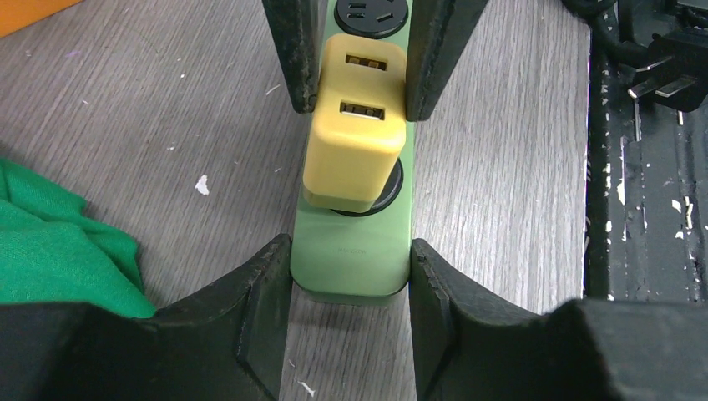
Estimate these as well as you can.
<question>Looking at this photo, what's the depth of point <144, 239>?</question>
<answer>approx. 16.7 cm</answer>
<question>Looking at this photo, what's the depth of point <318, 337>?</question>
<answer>approx. 15.7 cm</answer>
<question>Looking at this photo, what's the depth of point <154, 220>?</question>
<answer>approx. 17.0 cm</answer>
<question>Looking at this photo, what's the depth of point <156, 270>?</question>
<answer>approx. 16.3 cm</answer>
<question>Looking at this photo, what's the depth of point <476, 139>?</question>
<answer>approx. 19.4 cm</answer>
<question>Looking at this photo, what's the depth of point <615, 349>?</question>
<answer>approx. 3.3 cm</answer>
